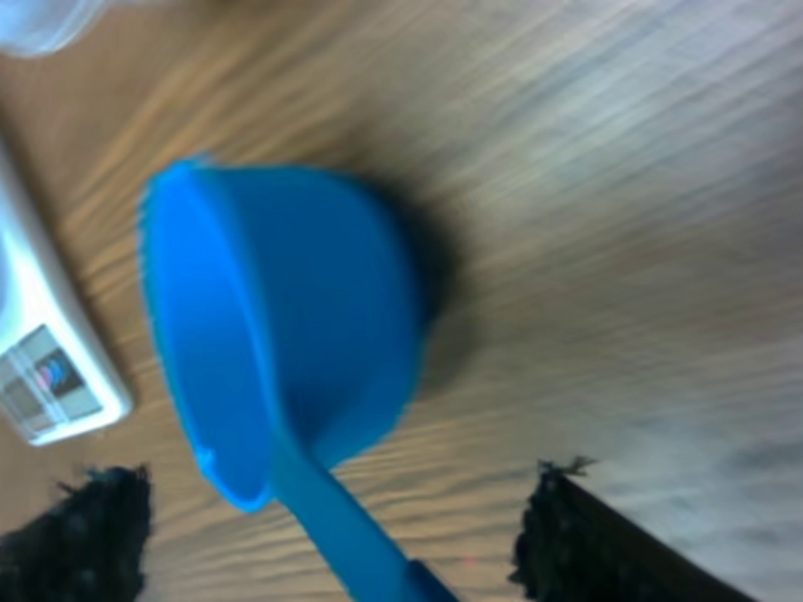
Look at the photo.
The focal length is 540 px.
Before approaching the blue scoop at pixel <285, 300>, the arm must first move 1.2 cm left and 2.6 cm up.
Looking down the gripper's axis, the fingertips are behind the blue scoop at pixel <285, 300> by 2.6 cm.
